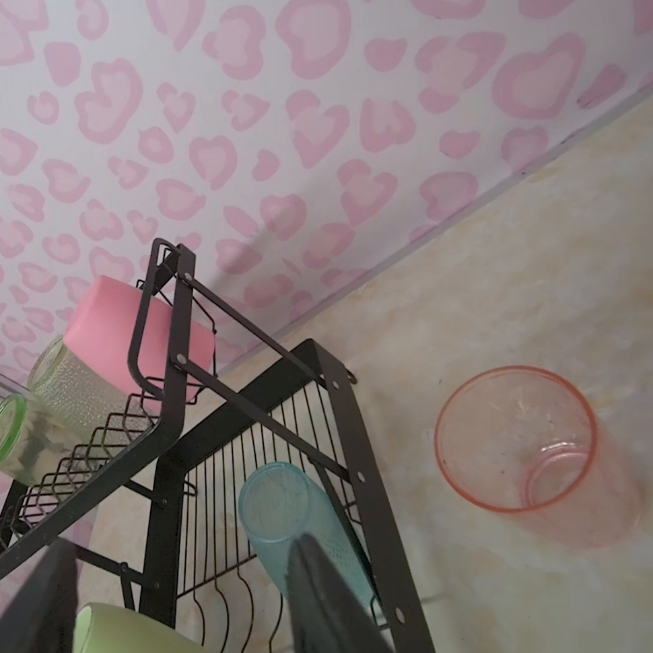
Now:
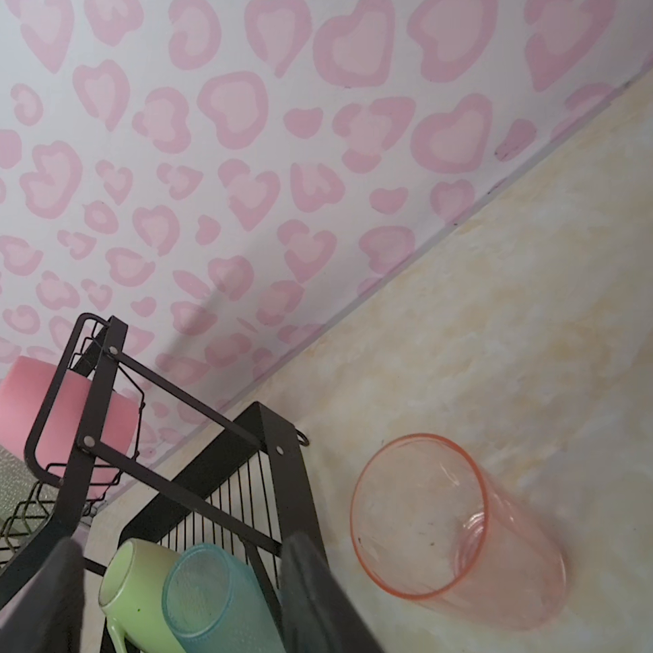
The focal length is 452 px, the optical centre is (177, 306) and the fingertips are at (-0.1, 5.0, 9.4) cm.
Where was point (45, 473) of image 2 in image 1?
[148, 384]
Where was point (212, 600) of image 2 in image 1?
[289, 511]
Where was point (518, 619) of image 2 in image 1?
[597, 536]
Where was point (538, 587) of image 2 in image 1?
[621, 509]
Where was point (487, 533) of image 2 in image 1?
[591, 455]
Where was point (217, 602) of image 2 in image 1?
[294, 514]
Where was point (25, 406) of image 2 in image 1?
[113, 322]
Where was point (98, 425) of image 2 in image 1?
[185, 345]
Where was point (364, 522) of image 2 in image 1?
[448, 446]
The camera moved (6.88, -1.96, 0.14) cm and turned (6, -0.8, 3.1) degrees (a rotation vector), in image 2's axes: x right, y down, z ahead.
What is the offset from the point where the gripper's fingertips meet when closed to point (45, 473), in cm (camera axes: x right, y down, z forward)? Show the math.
Match in image 1: (148, 384)
Lens distortion: small
Without the rotation = (148, 384) rotated by (-6, 0.8, -3.1) degrees = (159, 435)
Shift in x = 159 - 45 = 114 px
Pixels from centre = 159 - 177 = -18 px
Depth = (focal length · move right - pixels from centre · move ahead) / shift = (452 · 6.88 - (-18) · 0.14) / 114 = (3109.76 - (-2.52)) / 114 = 3112.28 / 114 = 27.3 cm
Right of the camera ≈ -7.9 cm
Down from the camera ≈ 9.5 cm
Offset = (right, down, depth) - fingertips = (-7.9, 9.5, 27.3) - (-0.1, 5.0, 9.4) = (-7.8, 4.5, 17.9) cm
Between the fingers? no
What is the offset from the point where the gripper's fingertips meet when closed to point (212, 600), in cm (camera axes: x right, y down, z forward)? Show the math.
Match in image 1: (289, 511)
Lens distortion: small
Without the rotation = (289, 511) rotated by (-6, 0.8, -3.1) degrees = (315, 565)
Shift in x = 315 - 212 = 103 px
Pixels from centre = 315 - 177 = 138 px
Depth = (focal length · move right - pixels from centre · move ahead) / shift = (452 · 6.88 - 138 · 0.14) / 103 = (3109.76 - 19.32) / 103 = 3090.44 / 103 = 30.0 cm
Right of the camera ≈ 2.3 cm
Down from the camera ≈ 18.3 cm
Offset = (right, down, depth) - fingertips = (2.3, 18.3, 30.0) - (-0.1, 5.0, 9.4) = (2.4, 13.3, 20.6) cm
Between the fingers? no
